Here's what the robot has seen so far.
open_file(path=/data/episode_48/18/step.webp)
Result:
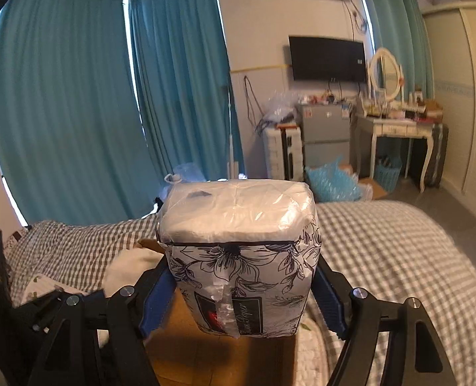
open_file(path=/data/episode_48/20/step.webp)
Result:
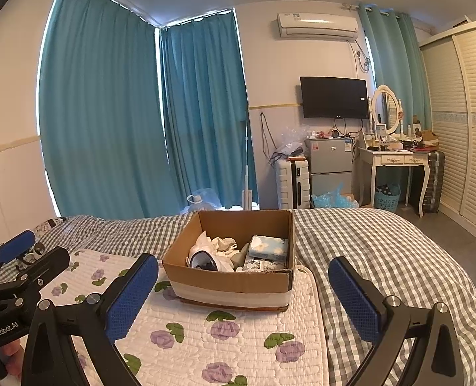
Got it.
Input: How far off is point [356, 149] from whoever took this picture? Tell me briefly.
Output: Around 1.83 m.
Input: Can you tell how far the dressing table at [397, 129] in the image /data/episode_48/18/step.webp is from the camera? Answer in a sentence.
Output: The dressing table at [397, 129] in the image /data/episode_48/18/step.webp sits about 1.25 m away.
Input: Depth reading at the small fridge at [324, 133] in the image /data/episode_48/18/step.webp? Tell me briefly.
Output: Close to 1.43 m.
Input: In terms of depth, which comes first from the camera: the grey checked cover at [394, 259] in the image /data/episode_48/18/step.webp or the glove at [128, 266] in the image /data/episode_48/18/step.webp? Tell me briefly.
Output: The glove, I think.
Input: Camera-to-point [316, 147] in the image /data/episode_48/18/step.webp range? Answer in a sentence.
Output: The depth is 1.48 m.
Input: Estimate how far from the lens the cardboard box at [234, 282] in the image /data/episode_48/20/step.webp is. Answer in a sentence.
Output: The camera is 0.29 m from the cardboard box at [234, 282] in the image /data/episode_48/20/step.webp.
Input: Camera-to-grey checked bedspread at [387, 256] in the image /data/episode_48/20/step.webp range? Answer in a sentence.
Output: It's about 0.34 m away.
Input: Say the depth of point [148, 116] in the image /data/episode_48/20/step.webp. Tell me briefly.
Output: 1.81 m or so.
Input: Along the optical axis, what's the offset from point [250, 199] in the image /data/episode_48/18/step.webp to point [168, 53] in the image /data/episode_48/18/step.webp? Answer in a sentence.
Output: Point [168, 53] in the image /data/episode_48/18/step.webp sits 1.49 m further back.
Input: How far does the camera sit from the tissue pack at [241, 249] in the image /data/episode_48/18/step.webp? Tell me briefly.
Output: Roughly 0.09 m.
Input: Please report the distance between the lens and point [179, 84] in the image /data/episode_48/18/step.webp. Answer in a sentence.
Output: I'd say 1.74 m.
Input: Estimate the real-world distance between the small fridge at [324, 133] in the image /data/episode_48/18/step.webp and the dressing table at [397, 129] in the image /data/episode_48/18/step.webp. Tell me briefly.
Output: 0.67 m
